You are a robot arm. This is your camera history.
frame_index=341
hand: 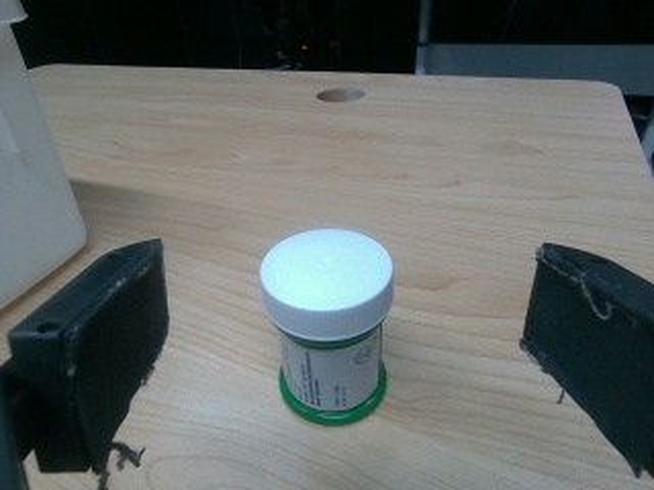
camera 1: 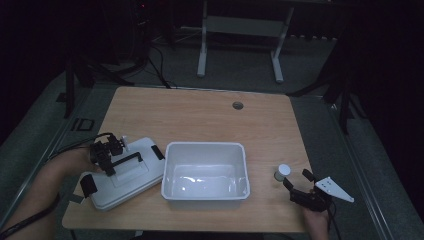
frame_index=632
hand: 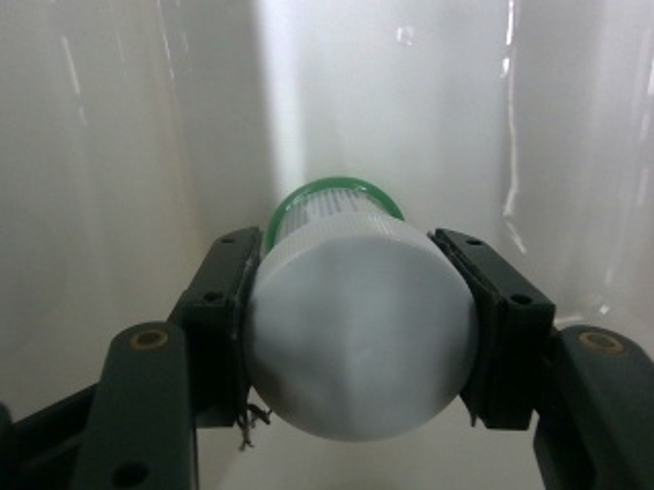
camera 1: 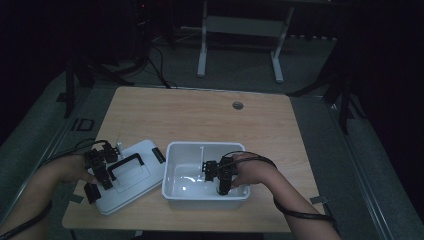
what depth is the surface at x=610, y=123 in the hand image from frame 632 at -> 145 millimetres.
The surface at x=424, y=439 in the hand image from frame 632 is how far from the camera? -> 191 millimetres.
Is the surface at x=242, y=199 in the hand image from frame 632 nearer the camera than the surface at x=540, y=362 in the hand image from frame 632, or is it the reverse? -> The surface at x=540, y=362 in the hand image from frame 632.
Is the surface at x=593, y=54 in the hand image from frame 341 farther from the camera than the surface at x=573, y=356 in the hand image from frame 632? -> Yes.
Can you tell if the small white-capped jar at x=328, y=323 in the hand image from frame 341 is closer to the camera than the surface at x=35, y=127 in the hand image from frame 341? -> Yes.
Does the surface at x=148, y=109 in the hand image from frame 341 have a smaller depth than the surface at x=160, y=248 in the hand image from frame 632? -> No.
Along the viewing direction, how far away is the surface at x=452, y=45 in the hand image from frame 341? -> 1350 millimetres.
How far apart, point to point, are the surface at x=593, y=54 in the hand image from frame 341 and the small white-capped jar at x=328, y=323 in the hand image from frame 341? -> 1464 millimetres.
